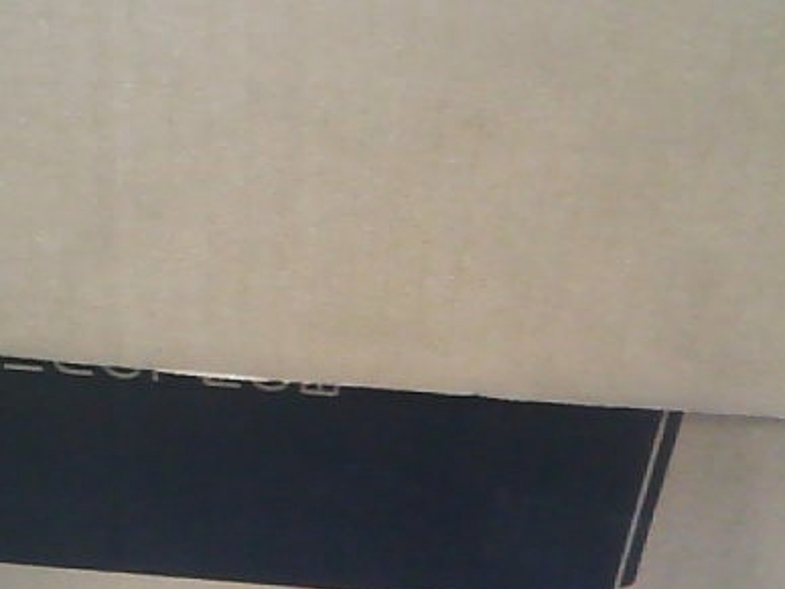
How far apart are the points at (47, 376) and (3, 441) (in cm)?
2.4
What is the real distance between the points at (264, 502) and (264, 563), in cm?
2.1
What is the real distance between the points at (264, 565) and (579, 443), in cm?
9.3
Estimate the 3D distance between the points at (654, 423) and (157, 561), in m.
0.139
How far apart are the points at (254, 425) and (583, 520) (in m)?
0.090
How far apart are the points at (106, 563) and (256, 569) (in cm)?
4.2
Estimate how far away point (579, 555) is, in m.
0.271
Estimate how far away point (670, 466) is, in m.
0.254
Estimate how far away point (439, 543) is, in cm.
27.1
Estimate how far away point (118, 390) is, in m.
0.250
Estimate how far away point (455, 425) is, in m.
0.251
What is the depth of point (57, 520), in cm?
27.3
